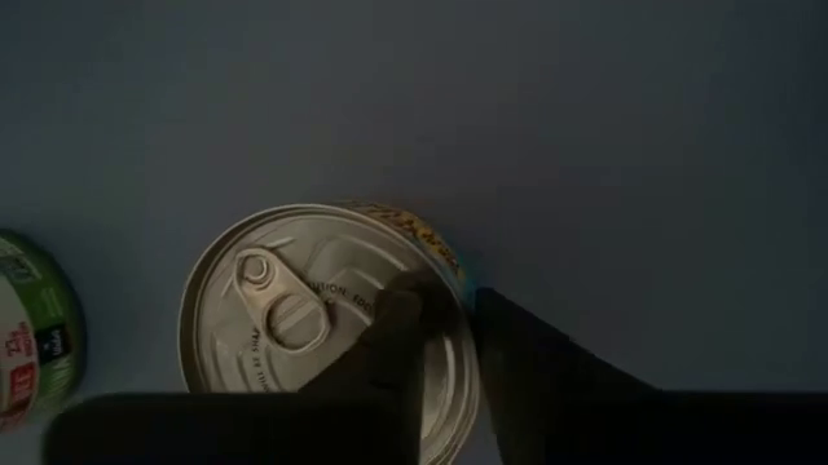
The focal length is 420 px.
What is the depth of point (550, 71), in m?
0.115
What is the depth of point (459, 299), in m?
0.097
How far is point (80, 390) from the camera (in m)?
0.174
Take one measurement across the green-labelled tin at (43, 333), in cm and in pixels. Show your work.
Real size ≈ 6.8 cm
Edges: (43, 249), (43, 413)
Apparent size = 413 − 249 = 164 px
